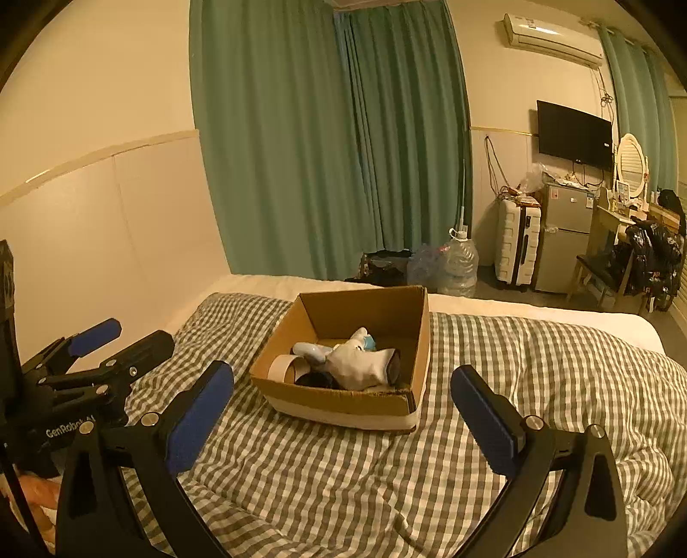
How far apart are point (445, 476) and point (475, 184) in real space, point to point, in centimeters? Point (445, 476) and point (475, 184) are 220.4 cm apart.
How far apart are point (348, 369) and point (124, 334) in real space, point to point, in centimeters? Point (348, 369) and point (124, 334) are 64.2 cm apart.
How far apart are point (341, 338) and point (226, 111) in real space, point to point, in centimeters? Point (341, 338) and point (226, 111) are 88.0 cm apart.
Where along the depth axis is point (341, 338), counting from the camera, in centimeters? The estimated depth of point (341, 338) from the camera is 51.1 cm.
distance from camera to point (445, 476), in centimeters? The z-distance from the camera to point (445, 476) is 24.9 cm.
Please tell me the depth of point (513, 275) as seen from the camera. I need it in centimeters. Point (513, 275) has a depth from the camera of 172.6 cm.
